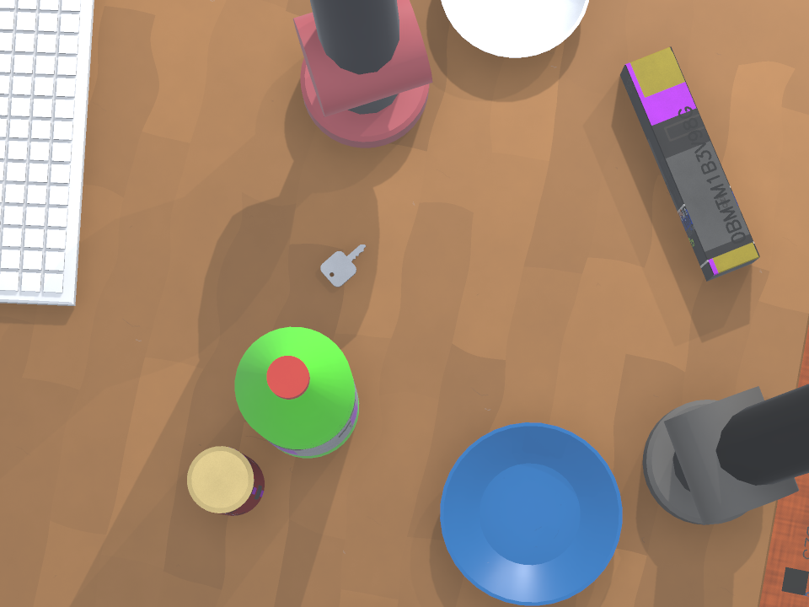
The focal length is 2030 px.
The camera is separated from the plate located at x=531, y=513 by 1.7 m.
The distance from the camera to the key located at x=340, y=266 is 1.8 m.
The camera sees the can located at x=225, y=481 at a depth of 1.6 m.
From the viewpoint of this photo, the box located at x=688, y=163 is 1.7 m away.
Measured in 3D, the distance from the can located at x=225, y=481 to the spot at pixel x=575, y=570 is 0.3 m.
The depth of the spot at pixel x=676, y=463 is 1.7 m.
Seen from the camera, the spot at pixel x=575, y=570 lies at a depth of 1.7 m.
